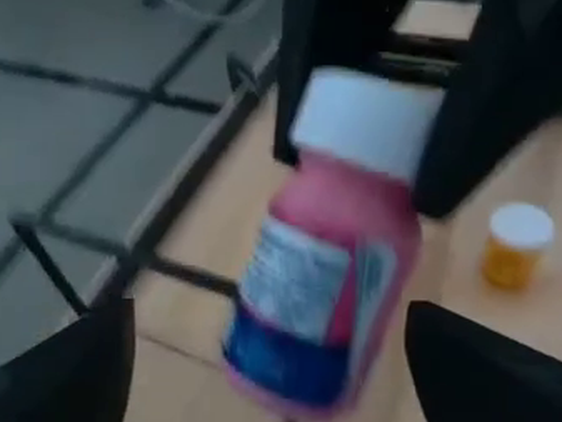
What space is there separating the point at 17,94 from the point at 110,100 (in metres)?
0.486

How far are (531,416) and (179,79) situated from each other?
228.8cm

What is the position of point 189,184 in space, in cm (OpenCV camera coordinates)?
(-10.3, -2.9, 59.6)

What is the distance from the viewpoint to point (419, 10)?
775mm

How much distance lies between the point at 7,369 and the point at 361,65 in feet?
0.379

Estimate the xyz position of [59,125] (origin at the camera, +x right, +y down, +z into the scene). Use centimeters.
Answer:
(-90.4, -34.6, 213.8)

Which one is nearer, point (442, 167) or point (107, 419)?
point (107, 419)

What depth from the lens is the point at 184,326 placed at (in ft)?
1.620

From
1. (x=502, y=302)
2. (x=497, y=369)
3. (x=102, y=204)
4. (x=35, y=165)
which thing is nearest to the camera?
(x=497, y=369)

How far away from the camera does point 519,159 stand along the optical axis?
58.4 centimetres

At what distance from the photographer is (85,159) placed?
1.982 m

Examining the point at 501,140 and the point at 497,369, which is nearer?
the point at 497,369

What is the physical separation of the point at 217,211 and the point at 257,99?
0.581 ft

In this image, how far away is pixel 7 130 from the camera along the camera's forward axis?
215.8 cm

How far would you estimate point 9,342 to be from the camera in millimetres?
1496

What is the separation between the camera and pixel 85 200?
6.032 ft

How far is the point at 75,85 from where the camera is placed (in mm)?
2310
